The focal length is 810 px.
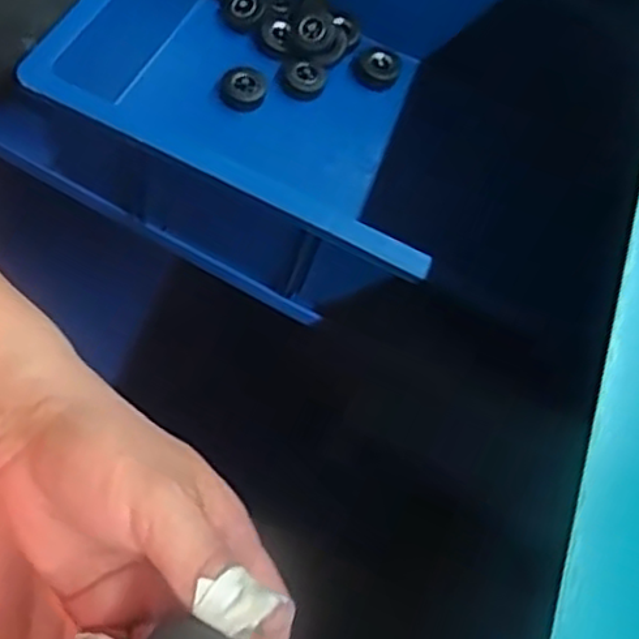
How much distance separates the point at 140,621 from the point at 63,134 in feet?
1.356

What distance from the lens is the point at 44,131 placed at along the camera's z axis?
0.593m

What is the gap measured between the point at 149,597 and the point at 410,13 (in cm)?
57.1

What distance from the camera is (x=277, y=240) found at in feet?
1.896

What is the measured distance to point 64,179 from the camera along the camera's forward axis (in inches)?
23.35

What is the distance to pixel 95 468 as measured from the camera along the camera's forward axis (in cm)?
26.5

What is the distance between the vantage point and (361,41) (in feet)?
2.402

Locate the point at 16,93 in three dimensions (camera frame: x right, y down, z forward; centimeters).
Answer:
(-23.8, -17.8, 59.4)

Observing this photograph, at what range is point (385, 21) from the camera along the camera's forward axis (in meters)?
0.719

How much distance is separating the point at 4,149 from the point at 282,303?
0.247m

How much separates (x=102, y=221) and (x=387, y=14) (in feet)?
1.032

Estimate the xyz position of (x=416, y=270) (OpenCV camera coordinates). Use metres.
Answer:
(0.056, -0.031, 0.505)

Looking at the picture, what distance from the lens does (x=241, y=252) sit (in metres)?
0.588

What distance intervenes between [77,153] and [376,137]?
0.255 meters

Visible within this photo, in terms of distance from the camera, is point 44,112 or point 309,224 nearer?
point 309,224

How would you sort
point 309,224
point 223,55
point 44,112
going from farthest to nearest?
point 223,55, point 44,112, point 309,224

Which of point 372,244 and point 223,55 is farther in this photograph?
point 223,55

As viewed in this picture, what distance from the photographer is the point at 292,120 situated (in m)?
0.687

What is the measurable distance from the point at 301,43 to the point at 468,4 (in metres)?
0.140

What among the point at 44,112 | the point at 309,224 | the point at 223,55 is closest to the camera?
the point at 309,224

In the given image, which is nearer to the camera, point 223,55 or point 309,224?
point 309,224

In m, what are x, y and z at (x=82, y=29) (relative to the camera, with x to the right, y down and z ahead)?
(-0.169, -0.207, 0.543)

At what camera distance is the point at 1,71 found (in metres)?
0.593
